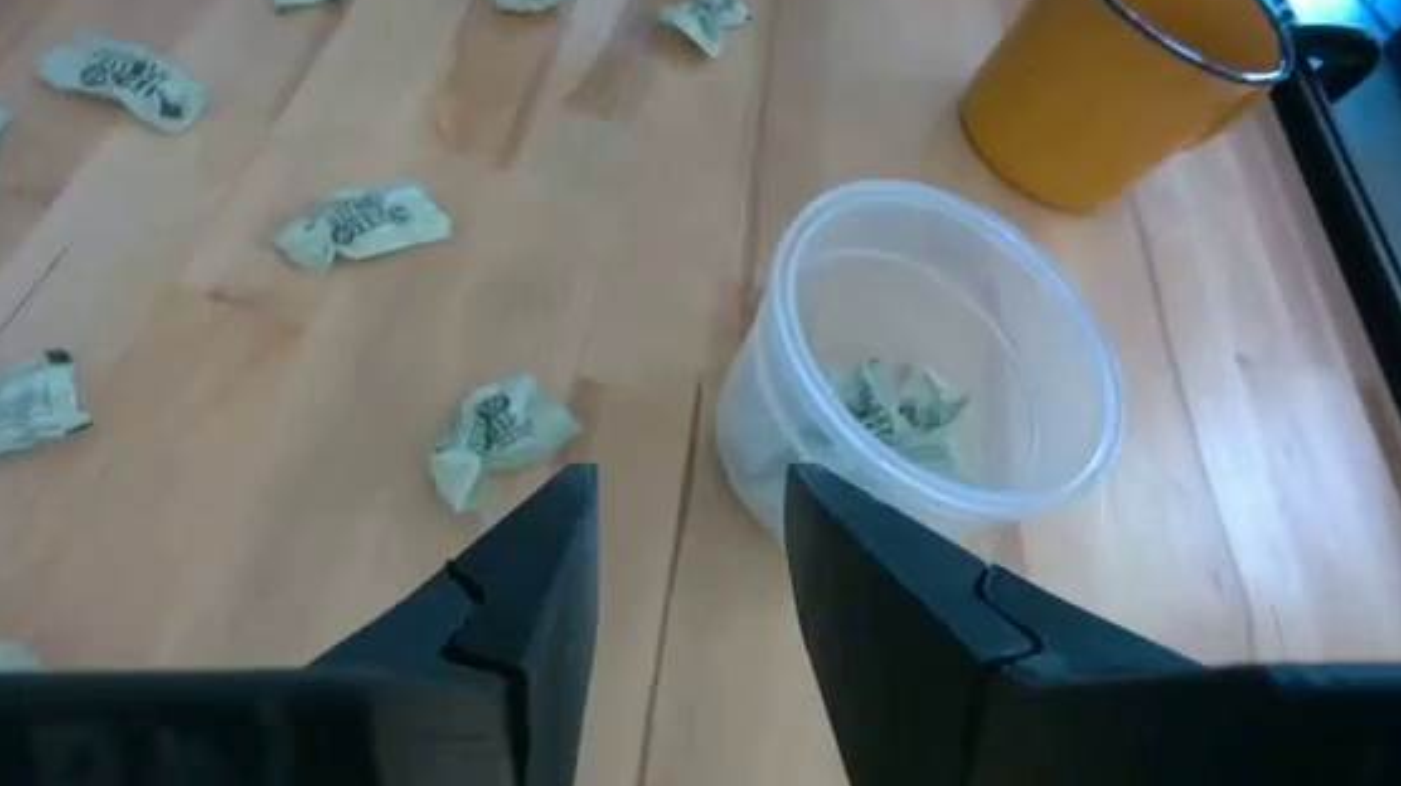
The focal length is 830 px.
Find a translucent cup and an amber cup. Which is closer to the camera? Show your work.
Translucent cup: pixel (908, 283), depth ~ 27.2 cm
Amber cup: pixel (1145, 49), depth ~ 33.1 cm
Comparison: 27.2 < 33.1
Closer: translucent cup
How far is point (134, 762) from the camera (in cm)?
3.6
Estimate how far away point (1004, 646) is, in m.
0.061
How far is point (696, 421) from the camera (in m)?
0.287
